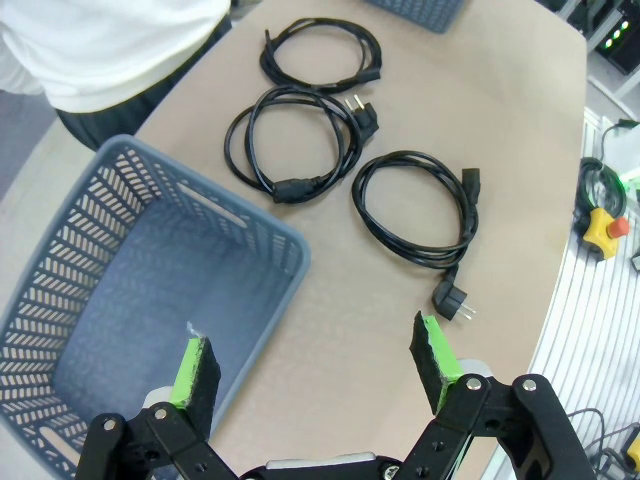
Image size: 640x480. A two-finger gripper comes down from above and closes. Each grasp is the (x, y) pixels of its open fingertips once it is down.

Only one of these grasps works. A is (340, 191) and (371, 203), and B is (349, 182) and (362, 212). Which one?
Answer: A

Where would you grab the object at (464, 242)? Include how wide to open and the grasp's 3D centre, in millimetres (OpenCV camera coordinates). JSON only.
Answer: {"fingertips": [[413, 238], [427, 281]], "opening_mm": 52, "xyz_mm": [114, 16, 412]}

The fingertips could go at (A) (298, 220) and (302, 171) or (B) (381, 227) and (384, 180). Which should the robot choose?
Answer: A

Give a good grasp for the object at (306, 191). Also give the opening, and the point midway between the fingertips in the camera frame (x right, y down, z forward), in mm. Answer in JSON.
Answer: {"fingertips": [[327, 148], [385, 132]], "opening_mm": 82, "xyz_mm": [45, -134, 444]}

